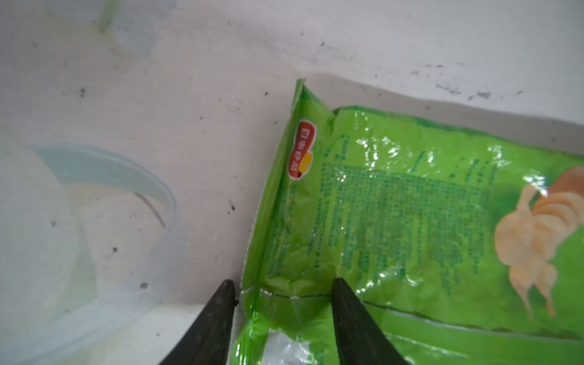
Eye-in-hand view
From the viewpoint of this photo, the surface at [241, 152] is 3.7 inches away.
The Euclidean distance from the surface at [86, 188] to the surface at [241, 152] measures 2.6 inches.
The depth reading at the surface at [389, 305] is 3.5 inches.
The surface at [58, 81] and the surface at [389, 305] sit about 6.4 inches from each other.
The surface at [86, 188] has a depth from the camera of 3.4 inches.
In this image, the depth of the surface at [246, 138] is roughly 3.7 inches.
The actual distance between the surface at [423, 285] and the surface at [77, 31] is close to 6.9 inches.
